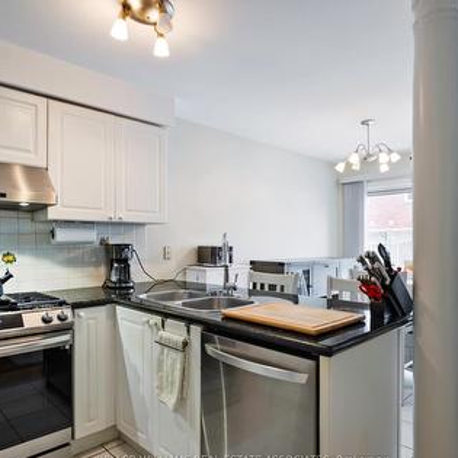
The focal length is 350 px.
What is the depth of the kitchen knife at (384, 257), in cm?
165.6
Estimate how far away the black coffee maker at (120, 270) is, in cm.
268.8
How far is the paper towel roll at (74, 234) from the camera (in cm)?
247.9
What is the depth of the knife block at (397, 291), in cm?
164.5
